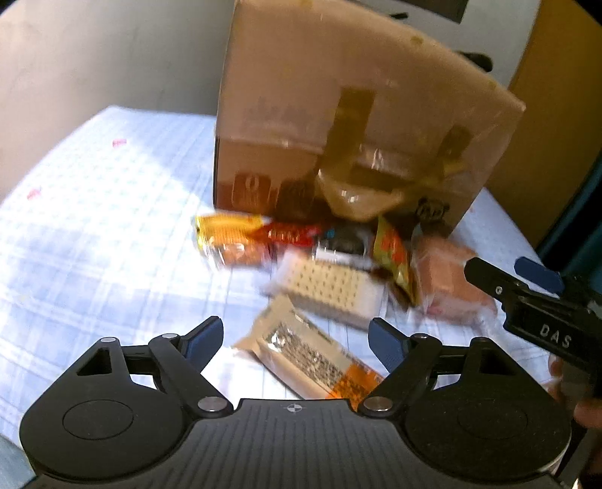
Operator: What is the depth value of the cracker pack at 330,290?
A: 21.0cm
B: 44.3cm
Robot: A: 21.0cm
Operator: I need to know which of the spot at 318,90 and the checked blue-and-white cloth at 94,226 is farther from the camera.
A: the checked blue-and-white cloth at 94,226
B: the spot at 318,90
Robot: A: the checked blue-and-white cloth at 94,226
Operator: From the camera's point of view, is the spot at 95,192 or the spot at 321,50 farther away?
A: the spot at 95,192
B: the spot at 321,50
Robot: A: the spot at 95,192
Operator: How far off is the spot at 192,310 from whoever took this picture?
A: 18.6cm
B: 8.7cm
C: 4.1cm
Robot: A: 18.6cm
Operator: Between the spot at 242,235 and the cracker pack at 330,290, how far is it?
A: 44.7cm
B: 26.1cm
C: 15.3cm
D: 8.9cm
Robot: D: 8.9cm
